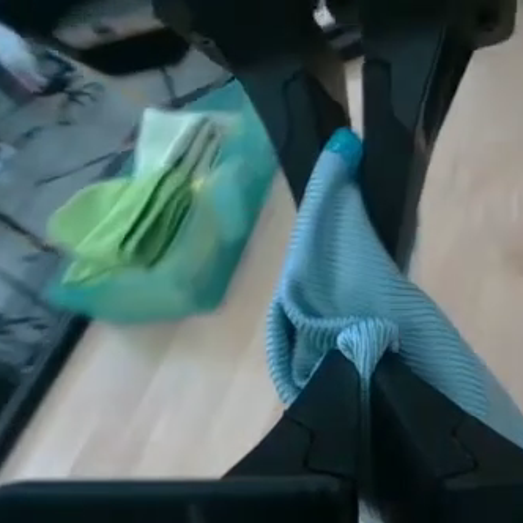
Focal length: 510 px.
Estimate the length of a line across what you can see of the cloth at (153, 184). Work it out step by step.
Physical size ≈ 20.4 cm
Endpoints: (66, 281), (213, 119)
Size in pixels = sqrt((213 - 66)^2 + (281 - 119)^2) = 219 px
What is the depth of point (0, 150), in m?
4.485
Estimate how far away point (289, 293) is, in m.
0.113
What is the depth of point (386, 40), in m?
0.104
